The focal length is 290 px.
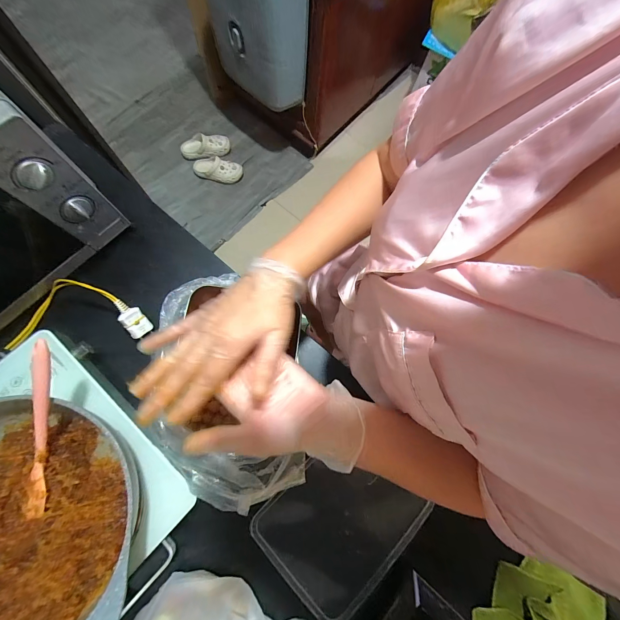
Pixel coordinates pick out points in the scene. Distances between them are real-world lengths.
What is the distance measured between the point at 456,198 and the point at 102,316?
60.8 cm

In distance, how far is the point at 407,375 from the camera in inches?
9.04

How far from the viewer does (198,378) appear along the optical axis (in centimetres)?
25.3

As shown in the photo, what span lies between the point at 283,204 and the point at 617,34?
4.845 ft

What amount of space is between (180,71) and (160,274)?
204.2 centimetres

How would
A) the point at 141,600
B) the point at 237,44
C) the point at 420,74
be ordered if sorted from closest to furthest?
the point at 141,600, the point at 237,44, the point at 420,74

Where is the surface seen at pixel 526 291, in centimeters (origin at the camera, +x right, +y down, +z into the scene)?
(12.0, -1.0, 15.8)

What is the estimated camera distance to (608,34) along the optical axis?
0.136m

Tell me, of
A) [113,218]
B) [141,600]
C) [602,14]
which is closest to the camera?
[602,14]

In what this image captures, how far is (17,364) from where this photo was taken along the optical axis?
0.438 m

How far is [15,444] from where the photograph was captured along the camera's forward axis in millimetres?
367

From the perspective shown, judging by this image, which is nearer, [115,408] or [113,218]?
[115,408]

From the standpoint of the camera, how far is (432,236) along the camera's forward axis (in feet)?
0.701

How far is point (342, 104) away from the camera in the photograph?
1472 mm

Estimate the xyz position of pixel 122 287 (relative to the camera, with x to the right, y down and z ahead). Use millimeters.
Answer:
(-353, -43, 538)

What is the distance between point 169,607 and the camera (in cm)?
37.3

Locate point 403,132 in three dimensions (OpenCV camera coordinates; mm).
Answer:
(94, -178, 286)

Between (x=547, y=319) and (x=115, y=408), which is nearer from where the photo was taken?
(x=547, y=319)

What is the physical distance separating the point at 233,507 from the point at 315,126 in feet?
5.200

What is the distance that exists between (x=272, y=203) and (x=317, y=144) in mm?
388

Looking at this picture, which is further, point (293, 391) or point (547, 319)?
point (293, 391)

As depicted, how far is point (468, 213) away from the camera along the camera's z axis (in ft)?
0.617

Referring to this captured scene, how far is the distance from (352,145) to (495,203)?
166.8 centimetres
